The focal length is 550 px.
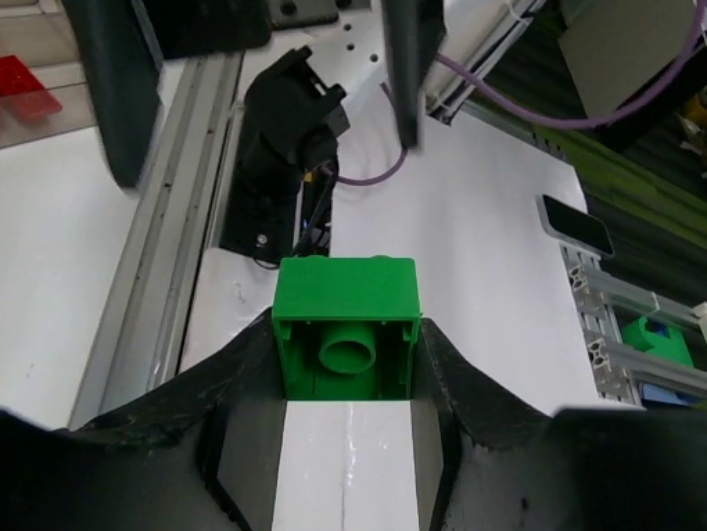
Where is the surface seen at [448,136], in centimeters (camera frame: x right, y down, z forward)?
(14.5, -19.6, 82.5)

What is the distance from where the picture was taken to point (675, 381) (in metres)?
0.752

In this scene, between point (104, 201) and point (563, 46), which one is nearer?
point (104, 201)

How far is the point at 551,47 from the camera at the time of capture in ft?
12.764

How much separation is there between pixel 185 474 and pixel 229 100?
633mm

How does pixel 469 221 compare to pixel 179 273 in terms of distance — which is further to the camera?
pixel 469 221

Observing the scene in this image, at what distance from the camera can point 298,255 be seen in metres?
0.560

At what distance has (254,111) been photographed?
0.477m

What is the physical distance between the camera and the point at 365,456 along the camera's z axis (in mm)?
481

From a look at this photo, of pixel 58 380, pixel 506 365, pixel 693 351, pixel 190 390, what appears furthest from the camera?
pixel 693 351

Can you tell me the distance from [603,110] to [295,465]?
11.893ft

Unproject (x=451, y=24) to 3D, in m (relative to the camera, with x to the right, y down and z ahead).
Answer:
(0.086, -0.211, 0.471)

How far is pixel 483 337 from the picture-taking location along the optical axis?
2.076ft

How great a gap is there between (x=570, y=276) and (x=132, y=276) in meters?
0.603

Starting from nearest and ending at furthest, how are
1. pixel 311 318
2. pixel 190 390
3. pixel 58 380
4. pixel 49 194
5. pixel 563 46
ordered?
pixel 190 390, pixel 311 318, pixel 58 380, pixel 49 194, pixel 563 46

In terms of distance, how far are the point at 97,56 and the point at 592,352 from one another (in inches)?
28.25

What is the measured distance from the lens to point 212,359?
10.7 cm

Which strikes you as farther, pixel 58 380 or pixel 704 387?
pixel 704 387

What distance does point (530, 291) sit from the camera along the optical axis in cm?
72.3

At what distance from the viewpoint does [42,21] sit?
1.809 feet

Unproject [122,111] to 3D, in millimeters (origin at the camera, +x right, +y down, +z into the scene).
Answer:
(-59, -39, 140)

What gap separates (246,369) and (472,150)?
0.787 m

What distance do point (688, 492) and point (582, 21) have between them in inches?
173.29
